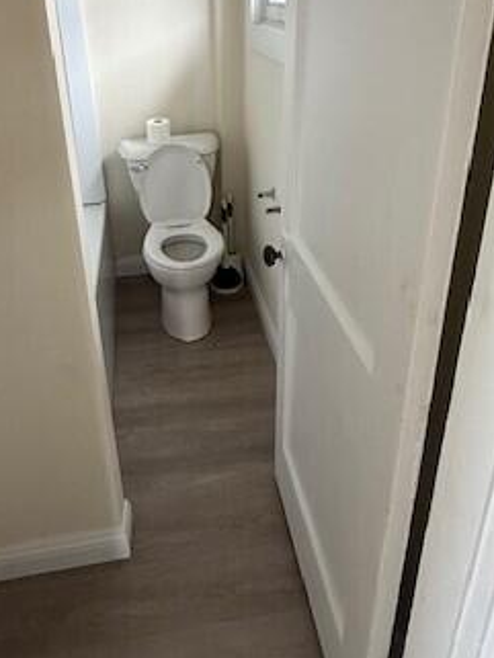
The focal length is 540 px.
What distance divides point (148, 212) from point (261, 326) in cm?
74

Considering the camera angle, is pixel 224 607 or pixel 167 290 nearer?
pixel 224 607

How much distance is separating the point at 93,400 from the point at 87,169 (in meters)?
1.47

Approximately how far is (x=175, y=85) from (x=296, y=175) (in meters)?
1.53

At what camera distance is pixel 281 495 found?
5.74 ft

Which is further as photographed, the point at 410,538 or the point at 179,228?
the point at 179,228

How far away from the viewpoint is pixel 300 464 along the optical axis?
1492 millimetres

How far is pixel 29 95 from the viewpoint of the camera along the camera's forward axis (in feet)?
3.02

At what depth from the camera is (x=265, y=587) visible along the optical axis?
1.59 m

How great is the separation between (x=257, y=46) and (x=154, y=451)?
1566 millimetres

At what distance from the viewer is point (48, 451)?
55.9 inches

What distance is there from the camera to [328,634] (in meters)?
1.36

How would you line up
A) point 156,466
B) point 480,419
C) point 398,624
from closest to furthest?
point 480,419, point 398,624, point 156,466

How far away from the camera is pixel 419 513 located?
3.32ft

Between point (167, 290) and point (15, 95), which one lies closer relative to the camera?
point (15, 95)

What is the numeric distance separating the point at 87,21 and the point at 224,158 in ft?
2.99

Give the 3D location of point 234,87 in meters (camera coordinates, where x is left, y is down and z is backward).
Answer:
(0.06, -1.16, -2.40)

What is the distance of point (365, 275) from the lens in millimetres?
876

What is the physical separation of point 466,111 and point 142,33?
7.02ft

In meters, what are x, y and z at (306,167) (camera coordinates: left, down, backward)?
(-0.12, -0.34, -1.10)

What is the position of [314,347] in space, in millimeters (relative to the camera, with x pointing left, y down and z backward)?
(-139, 24, -1190)

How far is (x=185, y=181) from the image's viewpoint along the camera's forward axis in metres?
2.45

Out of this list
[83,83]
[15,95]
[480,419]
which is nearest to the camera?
[480,419]
